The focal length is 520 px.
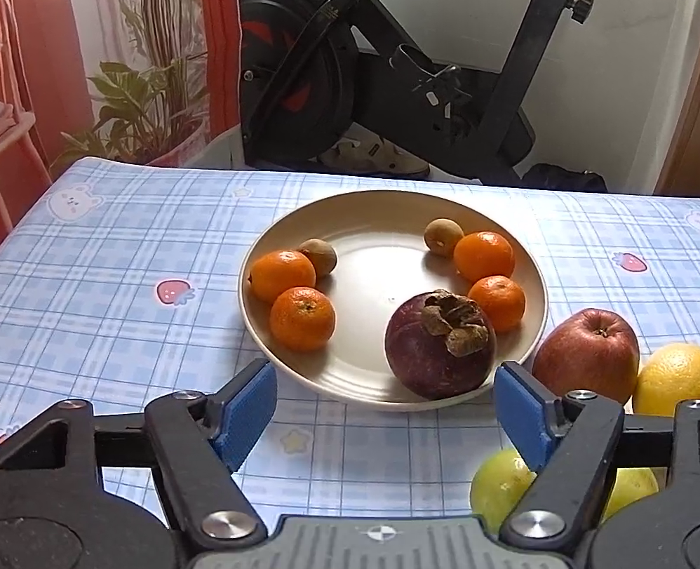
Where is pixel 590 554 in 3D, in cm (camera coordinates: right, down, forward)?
(2.9, 3.5, 5.4)

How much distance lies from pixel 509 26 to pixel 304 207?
101.1cm

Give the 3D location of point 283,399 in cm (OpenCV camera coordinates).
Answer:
(-3.8, 6.6, 29.1)

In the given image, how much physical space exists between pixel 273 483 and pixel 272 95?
1068mm

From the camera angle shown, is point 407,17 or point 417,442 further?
point 407,17

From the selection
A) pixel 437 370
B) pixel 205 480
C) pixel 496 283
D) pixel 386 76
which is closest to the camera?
pixel 205 480

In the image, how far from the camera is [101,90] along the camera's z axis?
0.78 meters

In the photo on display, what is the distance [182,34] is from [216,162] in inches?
12.43

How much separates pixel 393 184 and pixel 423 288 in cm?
14.7

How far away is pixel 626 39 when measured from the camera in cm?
97.7

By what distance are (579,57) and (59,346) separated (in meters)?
1.20

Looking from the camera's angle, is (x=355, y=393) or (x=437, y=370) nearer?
(x=437, y=370)

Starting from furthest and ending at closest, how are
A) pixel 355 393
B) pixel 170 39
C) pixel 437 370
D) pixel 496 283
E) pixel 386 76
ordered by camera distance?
pixel 386 76 → pixel 170 39 → pixel 496 283 → pixel 355 393 → pixel 437 370

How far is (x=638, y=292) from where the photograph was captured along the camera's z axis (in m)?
0.35

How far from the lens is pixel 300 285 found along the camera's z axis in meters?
0.32

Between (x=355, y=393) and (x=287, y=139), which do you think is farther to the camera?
(x=287, y=139)

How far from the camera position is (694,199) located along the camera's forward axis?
0.46m

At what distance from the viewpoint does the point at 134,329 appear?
326 millimetres

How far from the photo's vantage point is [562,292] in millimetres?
355

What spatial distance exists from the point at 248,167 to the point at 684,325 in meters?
1.12

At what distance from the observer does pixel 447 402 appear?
258 mm

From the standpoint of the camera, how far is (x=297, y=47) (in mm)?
1047

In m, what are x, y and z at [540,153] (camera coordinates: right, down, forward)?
(0.494, -0.337, 1.265)
